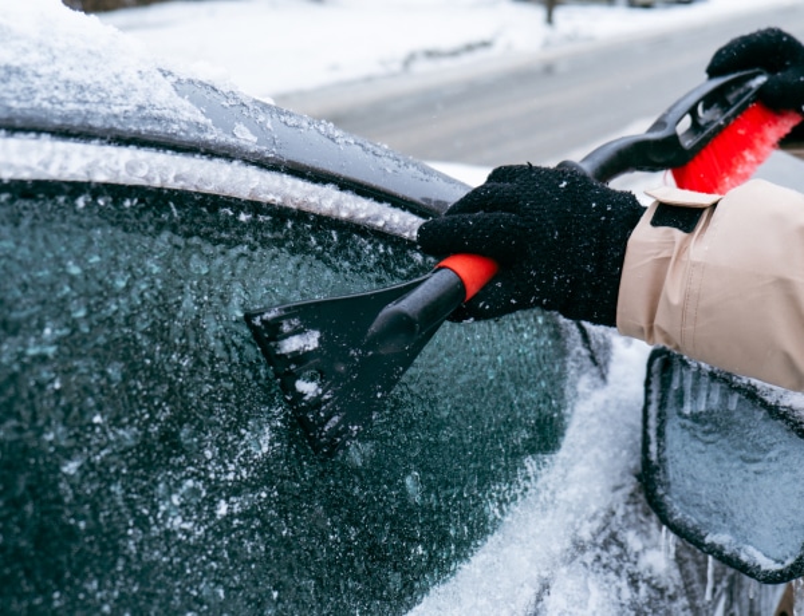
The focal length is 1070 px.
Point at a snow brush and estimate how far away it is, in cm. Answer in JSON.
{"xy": [409, 316], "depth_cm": 68.0}
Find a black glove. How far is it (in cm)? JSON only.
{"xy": [542, 243], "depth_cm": 85.7}
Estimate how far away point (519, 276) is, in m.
0.845
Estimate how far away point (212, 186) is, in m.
0.711
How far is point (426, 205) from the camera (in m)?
0.861
